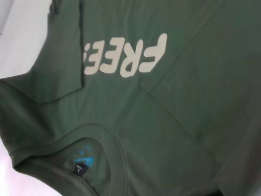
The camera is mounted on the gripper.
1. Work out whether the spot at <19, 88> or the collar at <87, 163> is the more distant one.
The spot at <19, 88> is further.
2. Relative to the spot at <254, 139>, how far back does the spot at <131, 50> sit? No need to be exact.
Roughly 134 mm farther from the camera.
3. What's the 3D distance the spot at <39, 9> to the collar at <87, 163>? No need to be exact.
Roughly 460 mm.
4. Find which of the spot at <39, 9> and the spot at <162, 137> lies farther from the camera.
The spot at <39, 9>, I'd say.
